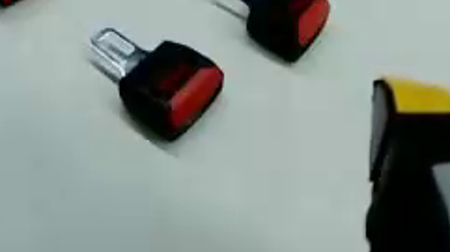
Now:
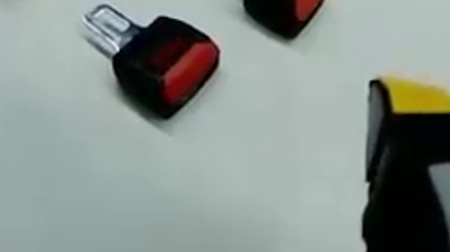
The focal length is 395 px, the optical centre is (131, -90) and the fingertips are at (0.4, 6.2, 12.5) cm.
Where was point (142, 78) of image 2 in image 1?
[148, 103]
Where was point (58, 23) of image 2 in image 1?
[64, 45]
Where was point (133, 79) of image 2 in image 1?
[139, 103]
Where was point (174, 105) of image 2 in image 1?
[179, 129]
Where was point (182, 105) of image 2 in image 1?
[186, 129]
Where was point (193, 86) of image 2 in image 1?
[197, 110]
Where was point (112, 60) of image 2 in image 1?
[119, 84]
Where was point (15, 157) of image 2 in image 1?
[22, 178]
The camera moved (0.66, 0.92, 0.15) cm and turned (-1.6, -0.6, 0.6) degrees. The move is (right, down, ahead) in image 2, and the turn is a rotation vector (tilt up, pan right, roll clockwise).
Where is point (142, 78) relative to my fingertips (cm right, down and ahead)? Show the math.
In image 1: (148, 103)
Lens distortion: too large to triangulate
Estimated depth ≈ 19.6 cm
Right of the camera ≈ 0.6 cm
Down from the camera ≈ 9.0 cm
Offset = (right, down, depth) − fingertips = (0.6, 9.0, 19.6) − (0.4, 6.2, 12.5) = (0.2, 2.8, 7.1) cm
Is that point where the fingertips would close? no
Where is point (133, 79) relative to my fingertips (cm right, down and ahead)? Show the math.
In image 1: (139, 103)
Lens distortion: too large to triangulate
Estimated depth ≈ 20.0 cm
Right of the camera ≈ 0.1 cm
Down from the camera ≈ 9.2 cm
Offset = (right, down, depth) − fingertips = (0.1, 9.2, 20.0) − (0.4, 6.2, 12.5) = (-0.3, 3.0, 7.5) cm
Is that point where the fingertips would close? no
